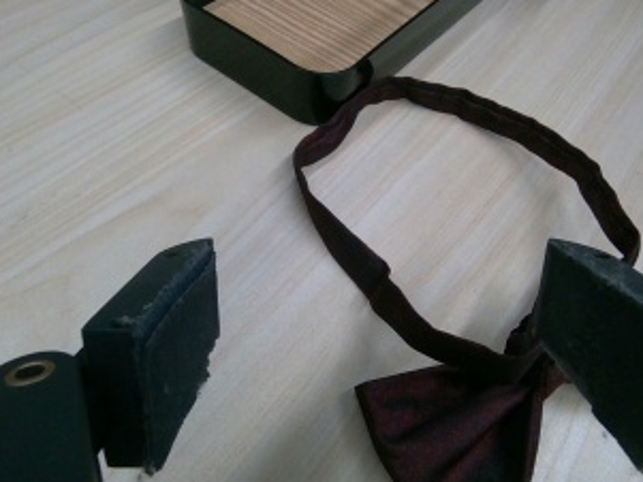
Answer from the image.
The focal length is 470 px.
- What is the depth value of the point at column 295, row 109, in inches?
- 8.3 inches
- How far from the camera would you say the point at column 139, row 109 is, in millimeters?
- 213 millimeters
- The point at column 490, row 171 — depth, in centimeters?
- 21.2 centimeters
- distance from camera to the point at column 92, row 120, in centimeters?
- 20.7 centimeters
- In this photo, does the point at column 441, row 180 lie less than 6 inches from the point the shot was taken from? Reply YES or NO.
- NO
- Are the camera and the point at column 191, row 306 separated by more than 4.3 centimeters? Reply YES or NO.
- YES
